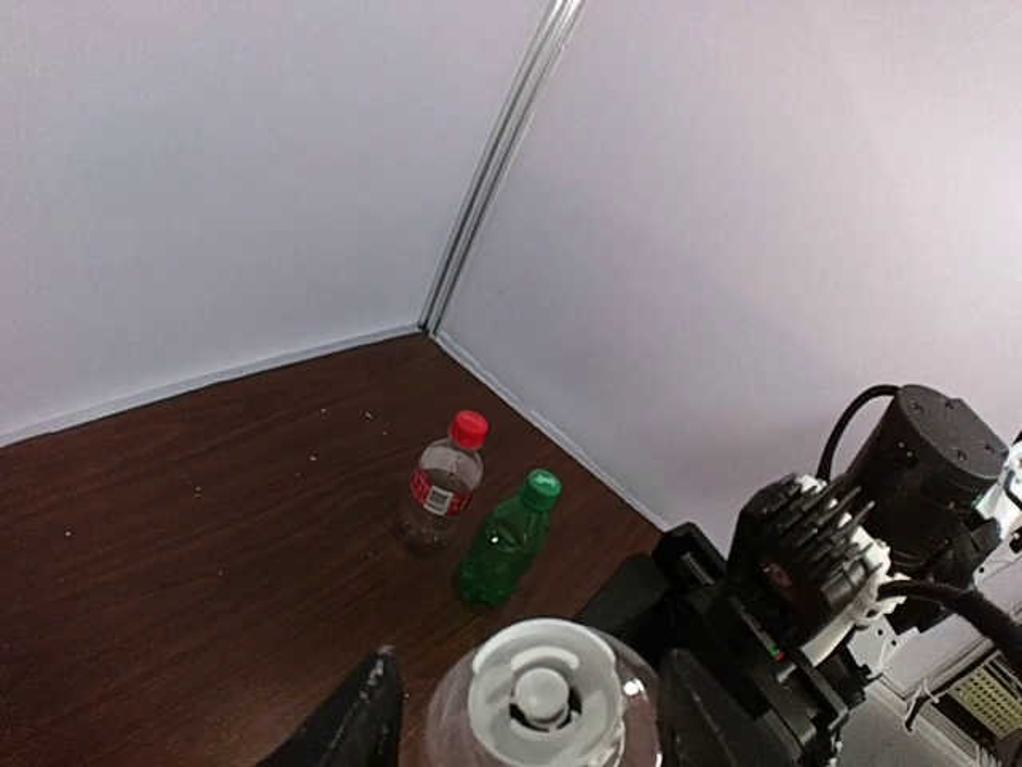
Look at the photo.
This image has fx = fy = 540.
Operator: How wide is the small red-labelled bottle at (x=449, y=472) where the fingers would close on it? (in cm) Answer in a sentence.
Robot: A grasp on the small red-labelled bottle at (x=449, y=472) requires a jaw opening of about 5.6 cm.
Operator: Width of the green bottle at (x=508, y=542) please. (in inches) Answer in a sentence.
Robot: The green bottle at (x=508, y=542) is roughly 2.2 in across.
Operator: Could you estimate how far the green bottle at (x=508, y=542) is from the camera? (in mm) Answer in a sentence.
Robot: In camera coordinates, the green bottle at (x=508, y=542) has a depth of 453 mm.
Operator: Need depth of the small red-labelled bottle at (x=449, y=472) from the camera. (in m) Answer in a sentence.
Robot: The small red-labelled bottle at (x=449, y=472) appears at a camera distance of 0.480 m.
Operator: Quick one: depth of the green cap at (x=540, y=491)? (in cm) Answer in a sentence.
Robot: Relative to the camera, the green cap at (x=540, y=491) sits at a depth of 43.0 cm.
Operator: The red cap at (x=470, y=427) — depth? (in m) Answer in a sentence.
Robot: The range from the camera to the red cap at (x=470, y=427) is 0.459 m.
